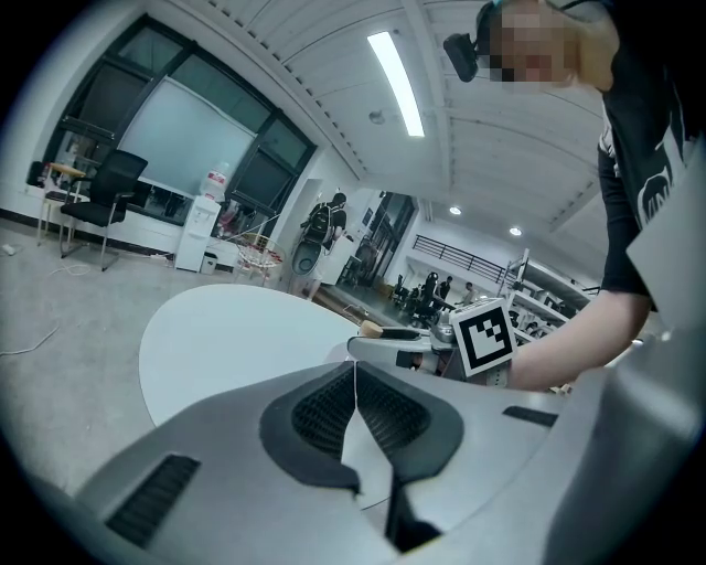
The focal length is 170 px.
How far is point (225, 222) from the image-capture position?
208.4 cm

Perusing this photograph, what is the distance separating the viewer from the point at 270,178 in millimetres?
2314

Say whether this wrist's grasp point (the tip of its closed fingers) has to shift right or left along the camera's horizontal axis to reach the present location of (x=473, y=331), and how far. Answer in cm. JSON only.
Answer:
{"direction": "right", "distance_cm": 10.9}

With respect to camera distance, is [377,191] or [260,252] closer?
[260,252]

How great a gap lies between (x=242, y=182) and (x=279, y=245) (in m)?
1.139

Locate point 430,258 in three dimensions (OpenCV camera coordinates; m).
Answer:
(2.603, -0.768, 5.283)

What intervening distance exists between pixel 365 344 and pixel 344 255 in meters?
3.245

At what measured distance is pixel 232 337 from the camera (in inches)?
9.13

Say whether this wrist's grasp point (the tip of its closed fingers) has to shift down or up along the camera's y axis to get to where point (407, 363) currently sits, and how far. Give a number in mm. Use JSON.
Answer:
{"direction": "down", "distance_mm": 39}

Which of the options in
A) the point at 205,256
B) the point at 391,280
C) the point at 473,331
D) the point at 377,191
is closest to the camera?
the point at 473,331

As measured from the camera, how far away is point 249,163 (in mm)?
1938

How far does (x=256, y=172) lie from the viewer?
2.090 meters

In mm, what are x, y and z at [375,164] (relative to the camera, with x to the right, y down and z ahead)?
(455, -2383, 2983)

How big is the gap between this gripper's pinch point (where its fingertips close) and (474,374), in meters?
0.126

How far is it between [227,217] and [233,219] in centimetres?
9.0

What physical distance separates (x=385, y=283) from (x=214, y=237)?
4722 millimetres

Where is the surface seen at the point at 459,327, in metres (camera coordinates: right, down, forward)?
(0.104, 0.045, 0.145)

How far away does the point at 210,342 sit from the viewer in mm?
189

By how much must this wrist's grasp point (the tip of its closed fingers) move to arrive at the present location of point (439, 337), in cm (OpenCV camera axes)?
(8.9, 0.9, 6.1)

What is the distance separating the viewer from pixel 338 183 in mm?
3058

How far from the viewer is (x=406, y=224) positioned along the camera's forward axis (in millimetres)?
5377

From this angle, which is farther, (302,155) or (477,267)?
(477,267)

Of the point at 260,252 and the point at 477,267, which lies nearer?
the point at 260,252

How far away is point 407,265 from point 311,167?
13.936ft

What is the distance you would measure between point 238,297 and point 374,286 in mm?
5265

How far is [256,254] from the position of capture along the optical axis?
2240mm

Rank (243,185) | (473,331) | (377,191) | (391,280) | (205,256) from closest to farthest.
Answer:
(473,331) < (205,256) < (243,185) < (377,191) < (391,280)
